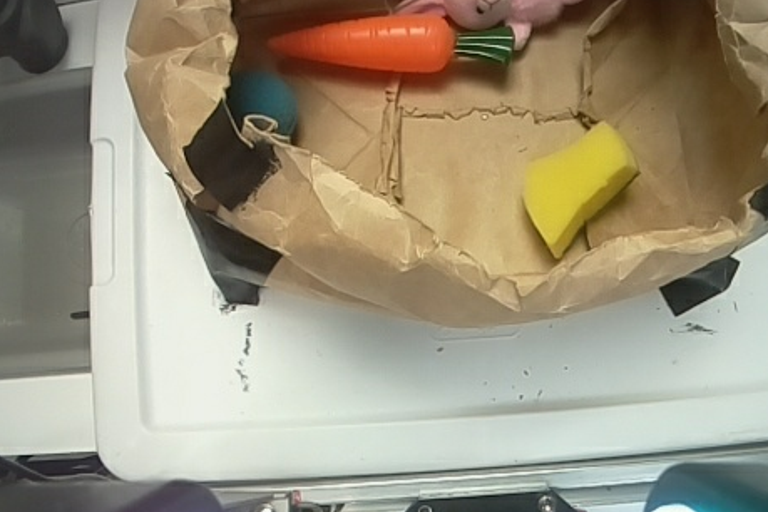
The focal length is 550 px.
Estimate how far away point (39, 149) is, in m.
0.312
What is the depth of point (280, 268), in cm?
19.8
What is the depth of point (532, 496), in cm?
26.0
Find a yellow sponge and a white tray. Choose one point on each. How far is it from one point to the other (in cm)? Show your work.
Yellow sponge: at (576, 179), depth ≈ 26.3 cm
White tray: at (283, 389), depth ≈ 28.5 cm
Offset across the image ≈ 17.8 cm
Depth offset = 28.5 - 26.3 = 2.2 cm
Total distance = √(offset across the image² + depth offset²) = √(17.8² + 2.2²) = 17.9 cm
